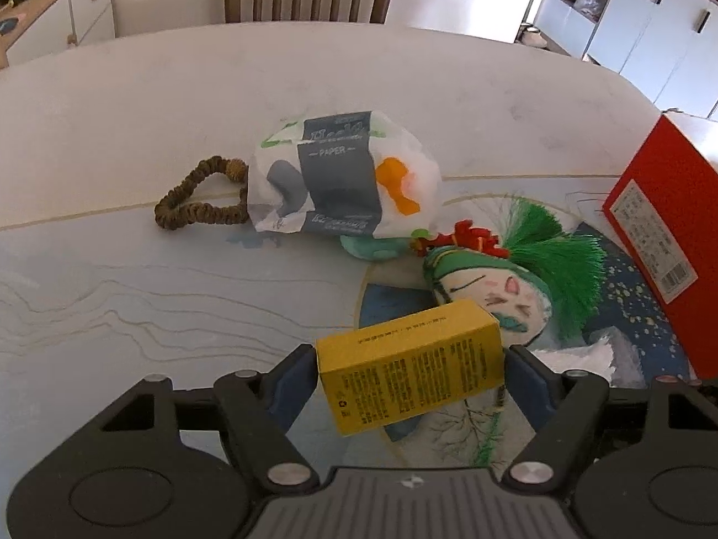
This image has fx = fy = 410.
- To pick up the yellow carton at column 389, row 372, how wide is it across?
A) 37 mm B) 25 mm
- A)
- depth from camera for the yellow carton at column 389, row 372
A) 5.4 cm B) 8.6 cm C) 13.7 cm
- C)
